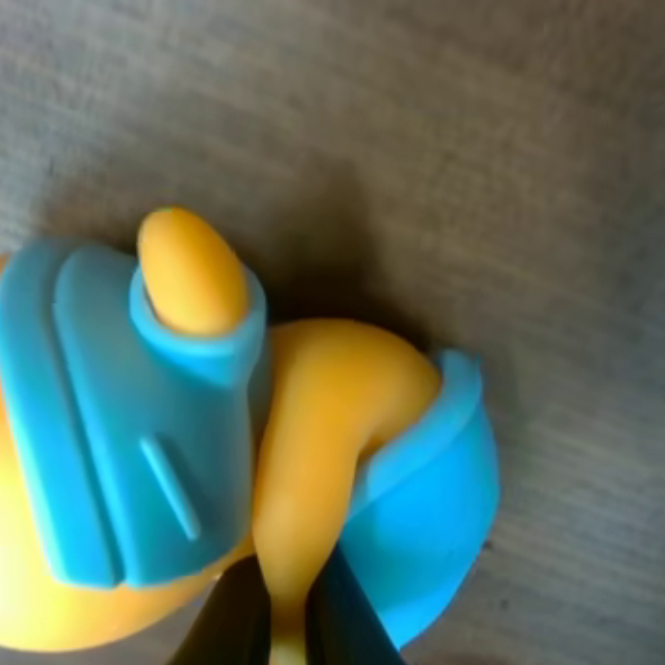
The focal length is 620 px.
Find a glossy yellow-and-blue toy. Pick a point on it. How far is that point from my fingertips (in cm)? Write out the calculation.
Where the fingertips would meet: at (288, 560), depth ≈ 9.5 cm
Glossy yellow-and-blue toy: at (110, 438), depth ≈ 7.0 cm
Ahead = object depth - fingertip depth = 7.0 - 9.5 = -2.5 cm
Right of the fingertips ≈ -2.0 cm
Down from the fingertips ≈ -2.3 cm
Distance = sqrt(ahead^2 + right^2 + down^2) = sqrt((-2.5)^2 + (-2.0)^2 + (-2.3)^2) = 3.9 cm
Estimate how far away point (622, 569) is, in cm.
12.3
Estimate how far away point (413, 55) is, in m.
0.083
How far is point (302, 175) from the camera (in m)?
0.093
